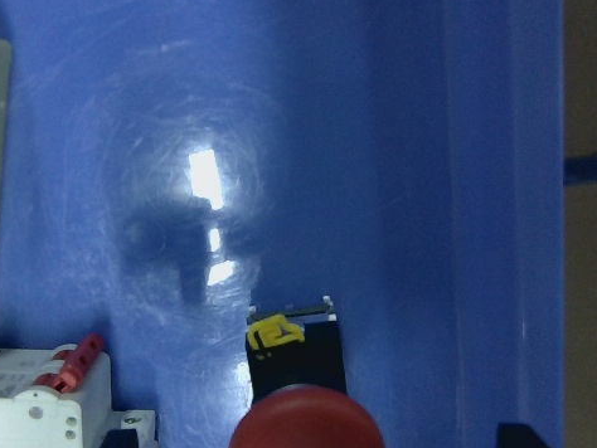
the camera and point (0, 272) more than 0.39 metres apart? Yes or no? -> No.
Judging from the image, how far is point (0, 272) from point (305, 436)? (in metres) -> Approximately 0.120 metres.
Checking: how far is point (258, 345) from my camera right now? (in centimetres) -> Approximately 17.9 centimetres.
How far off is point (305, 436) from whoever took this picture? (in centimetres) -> Approximately 13.1 centimetres.
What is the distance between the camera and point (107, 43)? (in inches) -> Approximately 6.9 inches.
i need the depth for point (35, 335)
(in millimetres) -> Approximately 195 millimetres.
